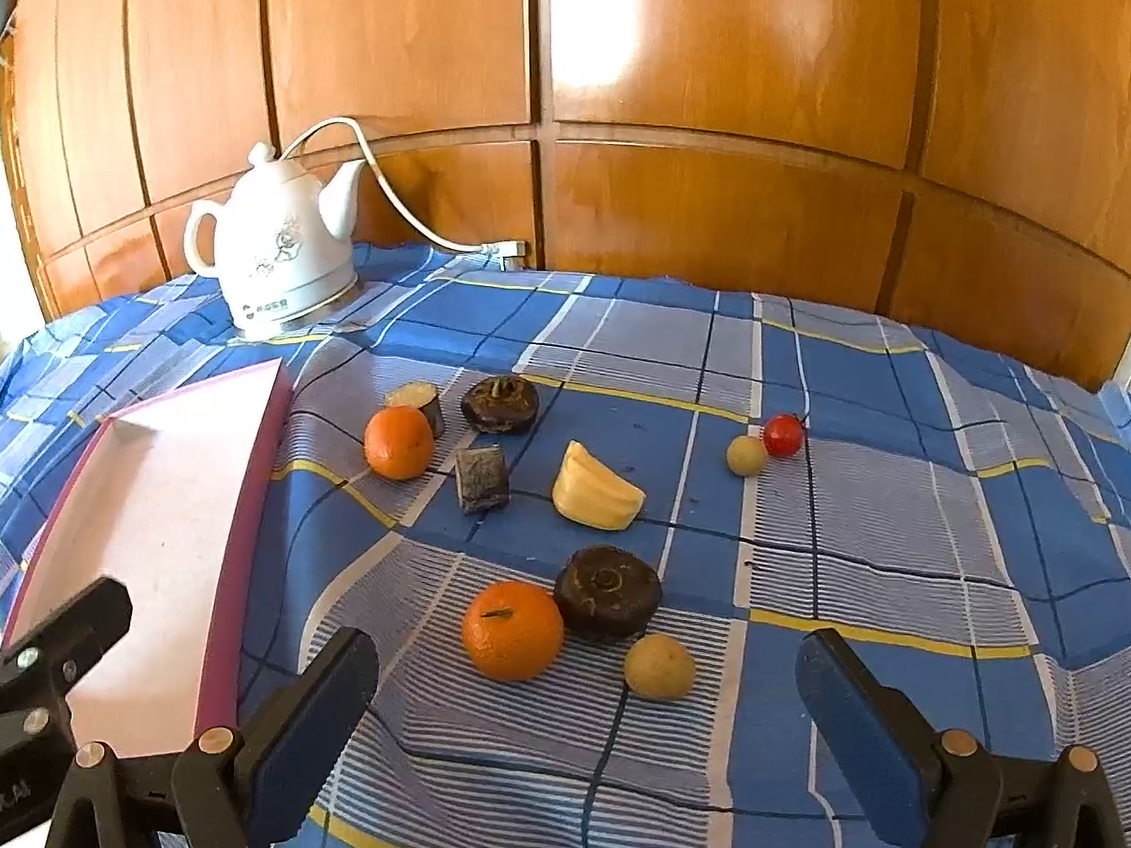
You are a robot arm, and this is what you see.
(1) If the arm picks up the yellow wedge and sets it down on the red cherry tomato @ (x=783, y=436), is its sideways motion in the image rightward?
Solution: Yes.
(2) If a sheet were pulled sideways across the picture so it covered the red cherry tomato @ (x=783, y=436) before the yellow wedge, which side would it come from, right or left?
Solution: Right.
(3) Discarding the one that sits higher in the picture, which of the pale small fruit @ (x=746, y=455) or the dark brown round fruit @ (x=606, y=592) is kept?
Solution: The dark brown round fruit.
